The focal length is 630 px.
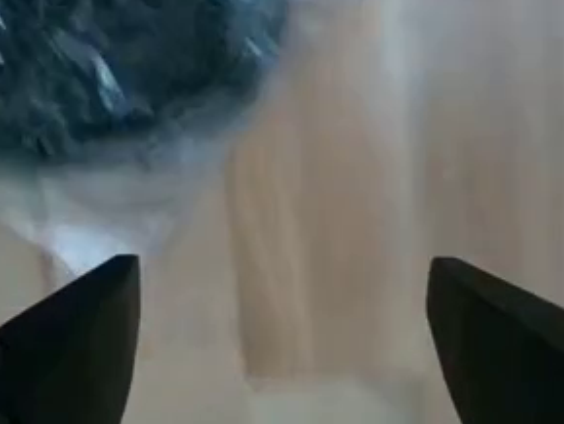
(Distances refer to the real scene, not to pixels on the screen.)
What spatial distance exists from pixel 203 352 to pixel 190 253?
25mm

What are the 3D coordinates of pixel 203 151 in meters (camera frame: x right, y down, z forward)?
(-0.019, -0.014, 0.147)

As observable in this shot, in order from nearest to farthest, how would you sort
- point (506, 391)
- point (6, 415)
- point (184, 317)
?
point (6, 415), point (506, 391), point (184, 317)

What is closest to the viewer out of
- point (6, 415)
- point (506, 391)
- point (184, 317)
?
point (6, 415)

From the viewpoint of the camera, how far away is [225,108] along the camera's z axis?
0.474ft

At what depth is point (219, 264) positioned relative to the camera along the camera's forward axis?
0.499 feet

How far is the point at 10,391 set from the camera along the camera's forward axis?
0.06 metres

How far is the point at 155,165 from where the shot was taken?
0.484 feet

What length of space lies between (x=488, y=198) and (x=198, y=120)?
0.07 m

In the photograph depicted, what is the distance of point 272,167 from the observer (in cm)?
14.8

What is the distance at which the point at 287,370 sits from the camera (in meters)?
0.16

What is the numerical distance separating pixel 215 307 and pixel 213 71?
0.06m

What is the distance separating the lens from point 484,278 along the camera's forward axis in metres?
0.10

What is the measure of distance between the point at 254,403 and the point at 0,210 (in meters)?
0.08

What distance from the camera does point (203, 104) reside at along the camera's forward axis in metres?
0.14

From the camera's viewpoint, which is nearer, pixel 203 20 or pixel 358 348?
pixel 203 20

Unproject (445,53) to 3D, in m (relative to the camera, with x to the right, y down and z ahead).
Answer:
(0.037, -0.036, 0.145)

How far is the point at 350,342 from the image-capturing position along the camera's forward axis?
0.514 feet

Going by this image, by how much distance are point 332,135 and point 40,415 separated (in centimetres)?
9.9

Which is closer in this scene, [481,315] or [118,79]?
[481,315]

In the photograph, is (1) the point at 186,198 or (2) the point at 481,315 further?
(1) the point at 186,198

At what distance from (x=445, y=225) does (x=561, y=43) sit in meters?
0.05

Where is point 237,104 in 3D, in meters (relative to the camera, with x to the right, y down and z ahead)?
(-0.011, -0.025, 0.145)
